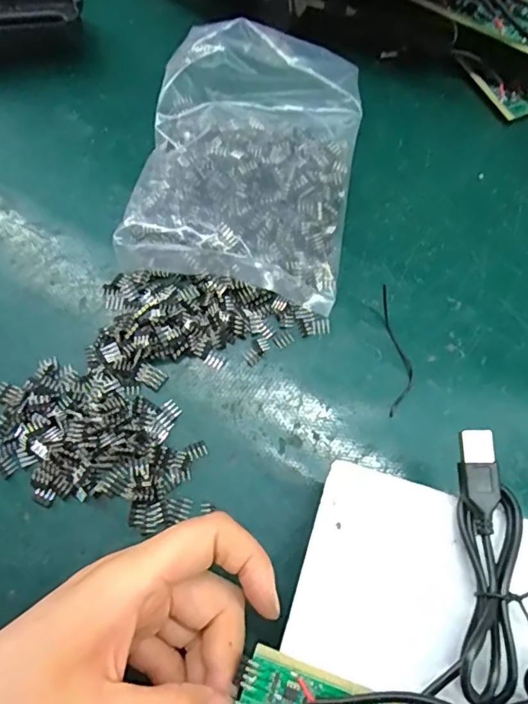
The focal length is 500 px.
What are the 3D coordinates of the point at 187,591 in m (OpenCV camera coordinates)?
(-0.029, 0.091, 0.191)

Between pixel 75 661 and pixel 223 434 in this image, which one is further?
pixel 223 434

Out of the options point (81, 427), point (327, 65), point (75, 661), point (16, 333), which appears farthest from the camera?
point (327, 65)

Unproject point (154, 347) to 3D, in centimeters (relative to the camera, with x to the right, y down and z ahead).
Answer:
(-5.7, -0.2, 26.1)

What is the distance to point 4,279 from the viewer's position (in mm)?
282

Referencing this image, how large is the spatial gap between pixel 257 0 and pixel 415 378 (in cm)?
24.7

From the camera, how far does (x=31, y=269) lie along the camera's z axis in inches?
11.24

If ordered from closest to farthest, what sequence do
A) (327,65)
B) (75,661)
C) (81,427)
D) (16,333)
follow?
(75,661) → (81,427) → (16,333) → (327,65)

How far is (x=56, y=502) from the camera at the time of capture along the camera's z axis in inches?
9.40

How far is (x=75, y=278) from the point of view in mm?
283

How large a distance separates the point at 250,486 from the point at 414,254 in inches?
6.33

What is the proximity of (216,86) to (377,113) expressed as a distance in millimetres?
105

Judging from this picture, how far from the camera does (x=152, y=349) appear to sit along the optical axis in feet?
0.857

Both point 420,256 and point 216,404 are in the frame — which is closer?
point 216,404

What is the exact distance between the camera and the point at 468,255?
0.291m

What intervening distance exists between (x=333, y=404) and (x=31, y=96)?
0.278 meters

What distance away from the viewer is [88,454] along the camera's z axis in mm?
241

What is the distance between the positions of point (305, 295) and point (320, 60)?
16.3cm

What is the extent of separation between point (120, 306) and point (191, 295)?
0.040 m

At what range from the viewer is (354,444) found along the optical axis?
0.251m

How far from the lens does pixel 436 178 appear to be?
313 mm

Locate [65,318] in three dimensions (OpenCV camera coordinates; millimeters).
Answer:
(-108, -18, 274)

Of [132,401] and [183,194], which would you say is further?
[183,194]
